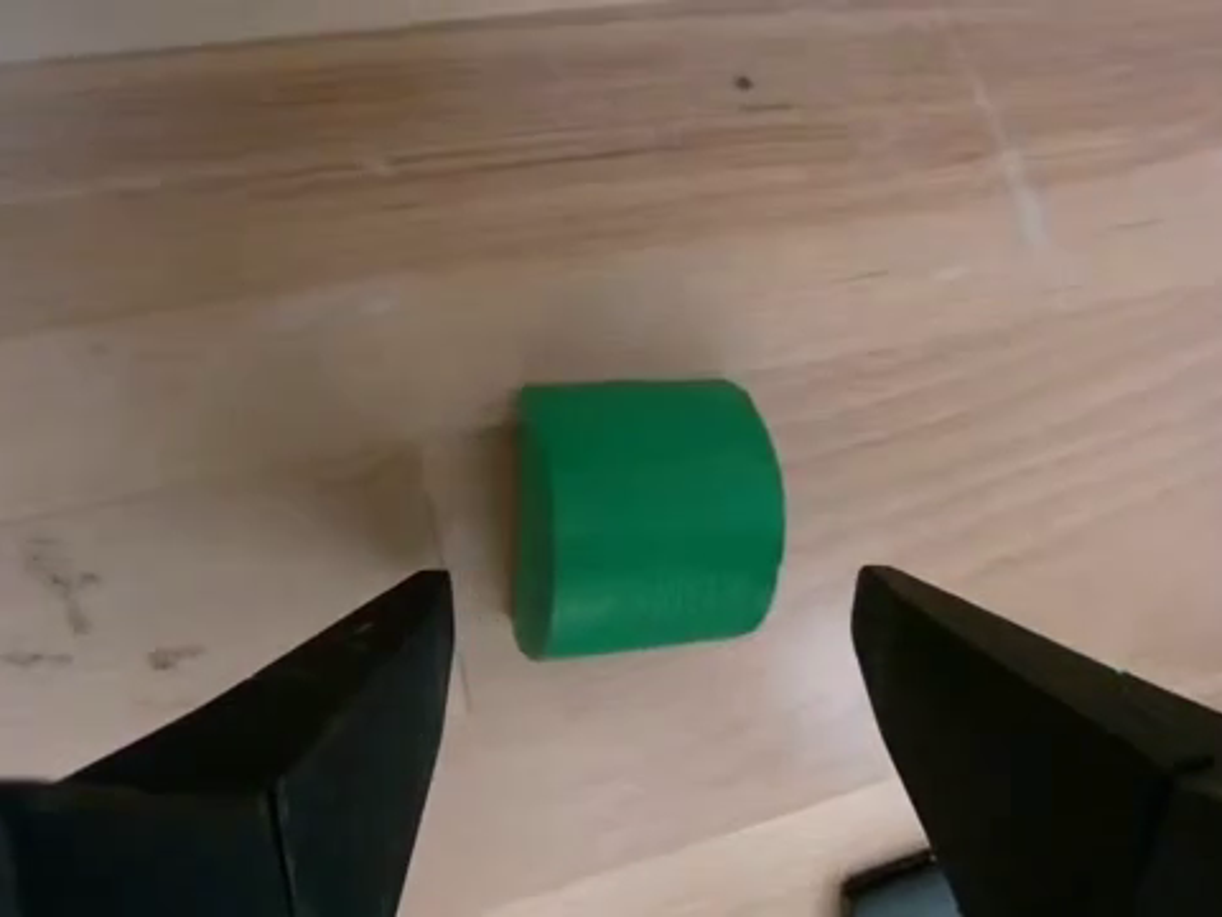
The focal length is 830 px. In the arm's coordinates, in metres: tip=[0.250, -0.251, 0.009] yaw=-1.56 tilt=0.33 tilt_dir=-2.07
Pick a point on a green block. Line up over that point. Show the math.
Green block: at (645, 518)
Where the gripper would land: (645, 610)
Error right in the picture ≈ -0.002 m
Error up in the picture ≈ 0.016 m
Picture right, in the arm's axes = (cos(yaw), sin(yaw)) = (cos(-1.56), sin(-1.56)) = (0.011, -1.000)
Picture up, in the arm's axes = (-sin(yaw), cos(yaw)) = (1.000, 0.011)
Move = error right · picture right + error up · picture up = -0.002 · (0.011, -1.000) + 0.016 · (1.000, 0.011) = (0.016, 0.002) m
Target = tip + move = (0.250, -0.251) + (0.016, 0.002) = (0.266, -0.249) m
Length of the move = √(0.016² + 0.002²) = 0.016 m
Lined up already (within 0.02 m)? 0.016 < 0.02, so yes
